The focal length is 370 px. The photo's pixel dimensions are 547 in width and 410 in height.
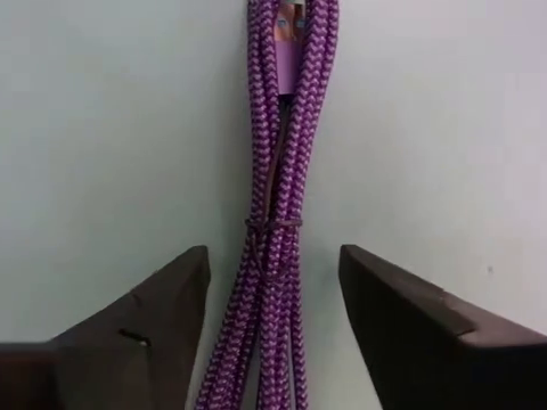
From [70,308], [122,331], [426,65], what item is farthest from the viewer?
[426,65]

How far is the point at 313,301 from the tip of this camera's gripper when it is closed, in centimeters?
1.9

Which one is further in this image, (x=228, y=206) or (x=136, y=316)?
(x=228, y=206)

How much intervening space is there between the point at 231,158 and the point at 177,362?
6.4 centimetres

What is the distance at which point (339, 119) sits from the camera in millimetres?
123

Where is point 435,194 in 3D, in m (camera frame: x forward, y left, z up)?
(0.128, -0.054, 0.004)

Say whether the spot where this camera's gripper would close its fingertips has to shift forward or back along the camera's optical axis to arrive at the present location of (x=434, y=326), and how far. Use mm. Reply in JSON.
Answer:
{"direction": "back", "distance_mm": 43}

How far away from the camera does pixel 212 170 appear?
0.115m

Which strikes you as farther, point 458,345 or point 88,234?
point 88,234

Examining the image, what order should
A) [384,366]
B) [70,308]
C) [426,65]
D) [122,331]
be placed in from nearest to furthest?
1. [122,331]
2. [384,366]
3. [70,308]
4. [426,65]

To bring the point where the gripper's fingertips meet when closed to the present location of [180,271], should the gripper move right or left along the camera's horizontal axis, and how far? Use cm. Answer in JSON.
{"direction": "left", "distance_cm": 2.3}

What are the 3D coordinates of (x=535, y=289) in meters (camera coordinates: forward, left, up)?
(0.132, -0.089, -0.029)

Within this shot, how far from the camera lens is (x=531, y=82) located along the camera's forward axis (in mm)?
136

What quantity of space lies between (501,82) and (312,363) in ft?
0.381

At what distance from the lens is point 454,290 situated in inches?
5.02

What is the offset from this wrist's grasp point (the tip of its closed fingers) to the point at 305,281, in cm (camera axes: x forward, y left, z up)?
(0.9, -0.8, -0.7)

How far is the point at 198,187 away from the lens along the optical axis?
11.4 cm

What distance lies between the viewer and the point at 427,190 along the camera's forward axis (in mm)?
127

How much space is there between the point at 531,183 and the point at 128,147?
13.7cm

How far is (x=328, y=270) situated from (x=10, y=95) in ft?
0.368

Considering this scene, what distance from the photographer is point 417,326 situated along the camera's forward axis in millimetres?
72

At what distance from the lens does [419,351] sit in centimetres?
7.1

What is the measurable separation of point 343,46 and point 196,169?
0.064 metres

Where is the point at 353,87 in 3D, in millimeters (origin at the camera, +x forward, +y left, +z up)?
(124, -26, 39)

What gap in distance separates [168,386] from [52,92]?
0.302 feet

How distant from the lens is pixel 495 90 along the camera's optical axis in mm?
133

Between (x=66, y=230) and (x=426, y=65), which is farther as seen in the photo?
(x=426, y=65)
